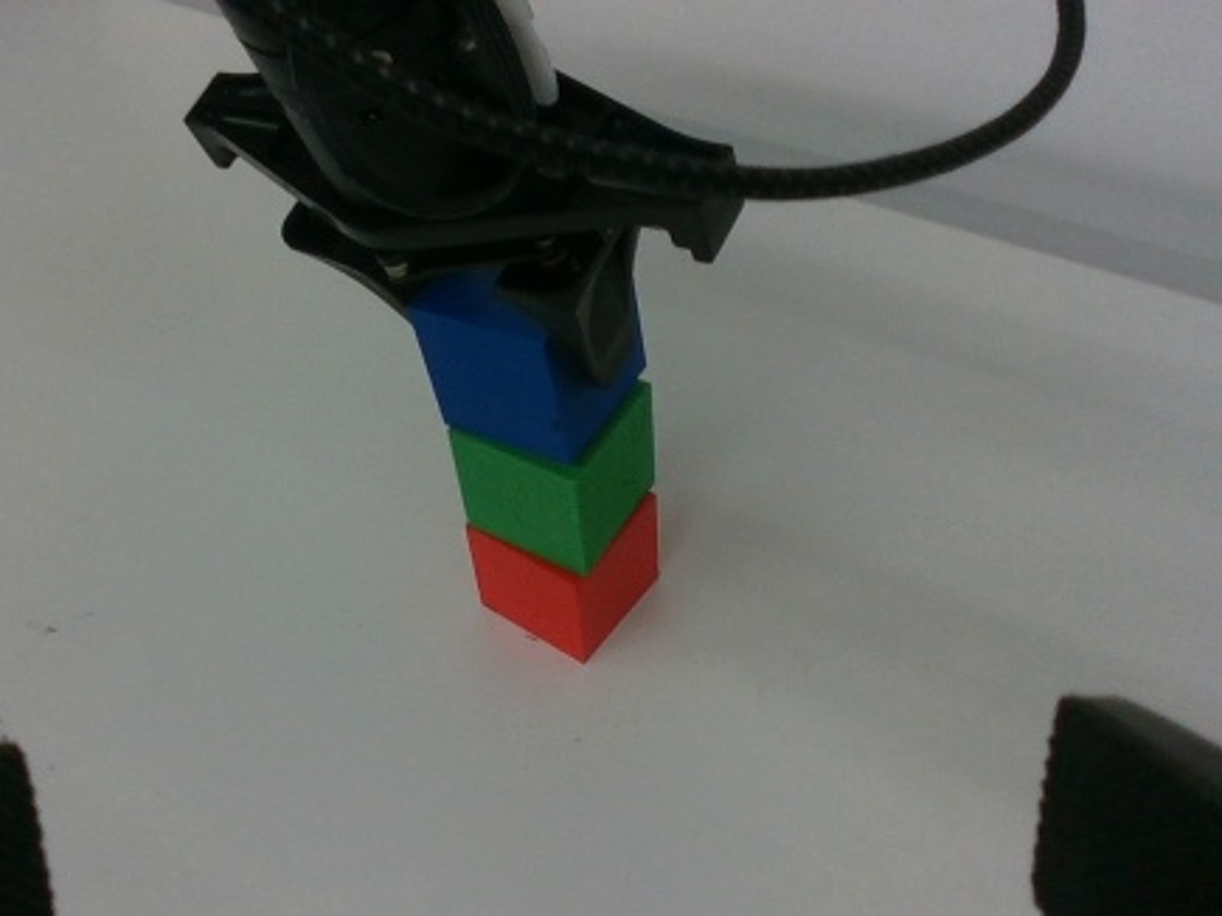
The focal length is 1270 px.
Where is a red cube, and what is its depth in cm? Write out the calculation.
Position in the image: (563, 574)
Opposite edges: (481, 601), (658, 568)
Apparent size = √((658 - 481)² + (601 - 568)²) = 180 px
Physical size ≈ 6.8 cm
Distance from the camera = focal length · physical size / apparent size = 1270 · 6.8 / 180 = 48.0 cm
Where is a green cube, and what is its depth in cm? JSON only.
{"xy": [554, 484], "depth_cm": 40.3}
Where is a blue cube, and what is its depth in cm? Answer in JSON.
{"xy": [512, 358], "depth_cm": 36.7}
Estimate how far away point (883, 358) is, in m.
0.557
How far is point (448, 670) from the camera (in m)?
0.475
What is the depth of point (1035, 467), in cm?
50.8
